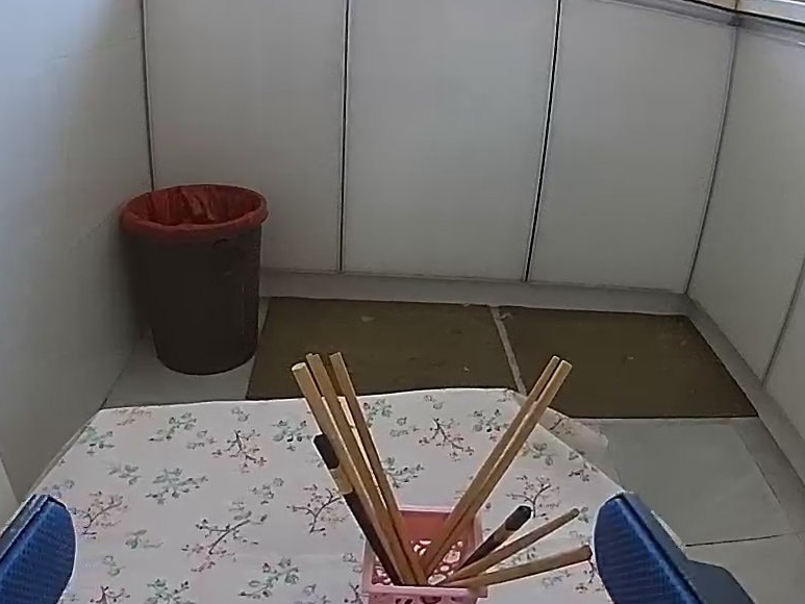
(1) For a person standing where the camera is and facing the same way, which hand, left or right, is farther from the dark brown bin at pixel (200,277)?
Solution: Right.
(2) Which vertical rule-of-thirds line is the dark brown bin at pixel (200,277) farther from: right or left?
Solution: Right.
